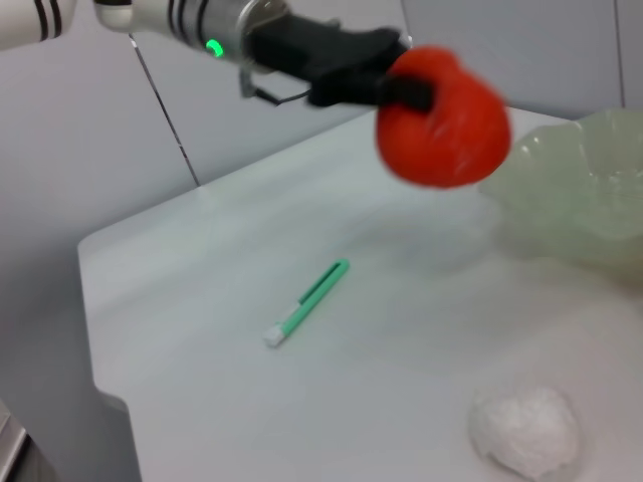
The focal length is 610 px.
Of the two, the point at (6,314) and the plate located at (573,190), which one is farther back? The point at (6,314)
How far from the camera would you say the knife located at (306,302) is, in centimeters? About 53.8 cm
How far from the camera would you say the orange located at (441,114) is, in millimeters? About 376 mm
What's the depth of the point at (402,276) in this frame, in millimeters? About 546 mm
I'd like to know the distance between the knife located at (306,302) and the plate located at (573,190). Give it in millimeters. About 267 mm
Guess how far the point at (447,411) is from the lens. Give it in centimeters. About 39.5 cm
